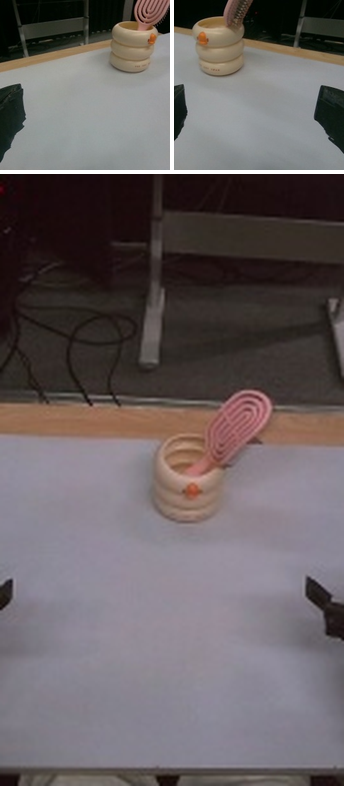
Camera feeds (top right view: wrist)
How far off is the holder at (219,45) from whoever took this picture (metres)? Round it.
0.27 m
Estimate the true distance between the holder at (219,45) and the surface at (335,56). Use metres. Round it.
0.33 m
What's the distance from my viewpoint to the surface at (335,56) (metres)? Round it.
0.46 m
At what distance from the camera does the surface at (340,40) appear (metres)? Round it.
2.00 m
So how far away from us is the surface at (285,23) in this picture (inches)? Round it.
67 in
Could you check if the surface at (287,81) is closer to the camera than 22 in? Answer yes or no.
yes
